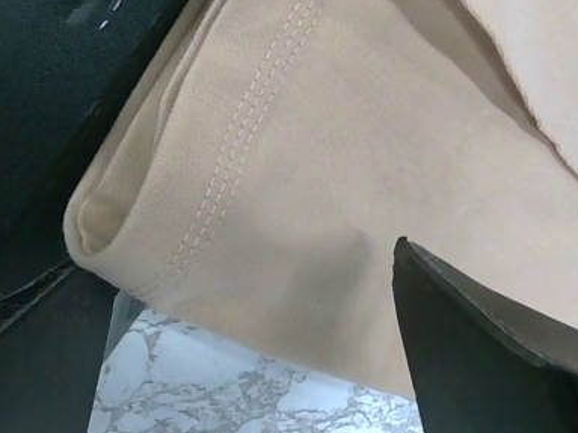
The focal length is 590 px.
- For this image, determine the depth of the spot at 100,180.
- 5.0 inches
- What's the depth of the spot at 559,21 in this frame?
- 6.6 inches
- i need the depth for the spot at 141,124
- 4.9 inches
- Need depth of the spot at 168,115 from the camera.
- 4.8 inches
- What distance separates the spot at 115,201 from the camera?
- 5.0 inches
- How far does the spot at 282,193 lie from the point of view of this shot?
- 5.8 inches
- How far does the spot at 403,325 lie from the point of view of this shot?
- 5.7 inches
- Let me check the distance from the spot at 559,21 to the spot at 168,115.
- 4.6 inches
